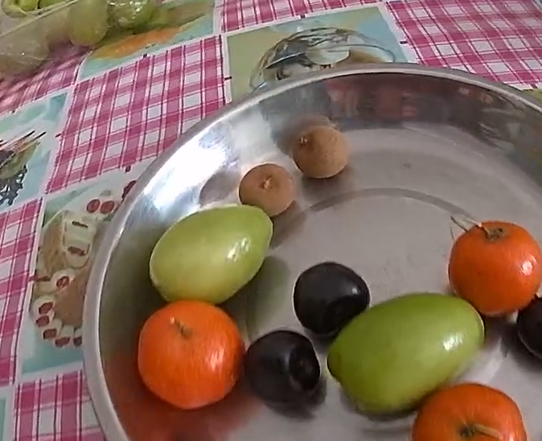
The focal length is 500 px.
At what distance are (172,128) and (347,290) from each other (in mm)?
175

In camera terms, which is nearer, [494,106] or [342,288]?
[342,288]

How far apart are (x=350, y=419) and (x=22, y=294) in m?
0.190

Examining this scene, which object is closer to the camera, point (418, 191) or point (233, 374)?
point (233, 374)

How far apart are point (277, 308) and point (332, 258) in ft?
0.109

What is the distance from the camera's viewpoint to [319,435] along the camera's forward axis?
16.7cm

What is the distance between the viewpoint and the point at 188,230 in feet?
0.655

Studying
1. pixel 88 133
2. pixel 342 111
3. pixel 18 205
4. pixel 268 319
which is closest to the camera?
pixel 268 319

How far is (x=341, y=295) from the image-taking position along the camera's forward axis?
17.8 cm

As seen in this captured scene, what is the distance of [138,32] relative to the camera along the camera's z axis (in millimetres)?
408

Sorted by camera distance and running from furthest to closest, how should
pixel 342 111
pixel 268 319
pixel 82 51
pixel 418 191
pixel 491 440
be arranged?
pixel 82 51 → pixel 342 111 → pixel 418 191 → pixel 268 319 → pixel 491 440

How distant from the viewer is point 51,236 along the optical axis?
26.9 centimetres

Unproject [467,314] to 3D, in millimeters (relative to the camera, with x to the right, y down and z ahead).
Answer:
(66, 30, 155)

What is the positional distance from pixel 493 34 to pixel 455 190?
0.158 meters

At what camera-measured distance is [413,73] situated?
0.237 m

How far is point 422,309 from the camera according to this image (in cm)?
15.6

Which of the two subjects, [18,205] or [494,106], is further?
[18,205]

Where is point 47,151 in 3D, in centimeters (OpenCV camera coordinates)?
(-15.9, -5.4, 32.7)

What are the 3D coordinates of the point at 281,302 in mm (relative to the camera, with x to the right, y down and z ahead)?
(4, 35, 206)

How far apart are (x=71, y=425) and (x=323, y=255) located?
136 mm

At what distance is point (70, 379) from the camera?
0.679 feet

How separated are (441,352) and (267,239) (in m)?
0.086

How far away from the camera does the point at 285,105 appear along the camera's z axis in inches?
9.83
